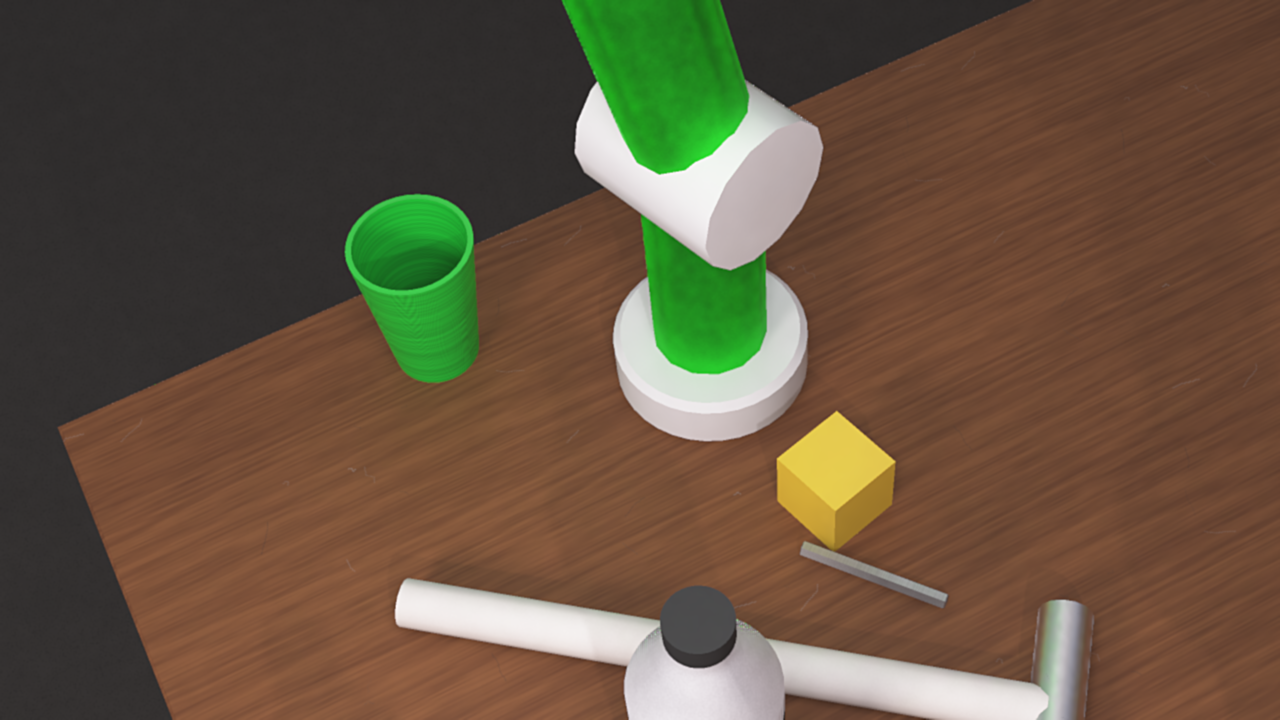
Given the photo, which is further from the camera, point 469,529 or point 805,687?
point 469,529

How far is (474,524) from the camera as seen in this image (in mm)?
980

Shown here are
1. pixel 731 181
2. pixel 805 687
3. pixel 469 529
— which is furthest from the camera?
pixel 469 529

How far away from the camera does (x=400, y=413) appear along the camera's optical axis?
1.02m

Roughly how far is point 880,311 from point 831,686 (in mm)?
245

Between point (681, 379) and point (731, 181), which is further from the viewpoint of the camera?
point (681, 379)

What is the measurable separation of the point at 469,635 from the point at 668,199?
0.25 metres

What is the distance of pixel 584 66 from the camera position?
2.24 metres

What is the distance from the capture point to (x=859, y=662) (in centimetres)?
89.1

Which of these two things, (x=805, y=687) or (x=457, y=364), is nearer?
(x=805, y=687)

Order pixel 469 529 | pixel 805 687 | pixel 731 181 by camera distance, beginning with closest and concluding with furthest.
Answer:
pixel 731 181, pixel 805 687, pixel 469 529

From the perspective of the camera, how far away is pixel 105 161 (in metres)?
2.20

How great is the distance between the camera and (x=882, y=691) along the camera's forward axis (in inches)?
34.79

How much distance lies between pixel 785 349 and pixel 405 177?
123.6 cm

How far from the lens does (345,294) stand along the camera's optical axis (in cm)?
205.9

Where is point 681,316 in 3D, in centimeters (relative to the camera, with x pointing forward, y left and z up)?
(94.6, -2.1, 2.2)

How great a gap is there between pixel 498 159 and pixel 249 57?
0.37 meters

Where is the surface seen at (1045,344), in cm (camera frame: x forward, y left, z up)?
(102.1, -22.6, 0.9)

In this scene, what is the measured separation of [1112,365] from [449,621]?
1.275 feet

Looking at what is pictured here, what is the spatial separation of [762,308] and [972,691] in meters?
0.23

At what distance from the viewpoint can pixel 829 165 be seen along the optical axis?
110.8 centimetres

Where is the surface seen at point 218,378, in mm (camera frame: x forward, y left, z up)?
(1048, 241, -11)

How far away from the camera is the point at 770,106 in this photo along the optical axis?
2.787 feet
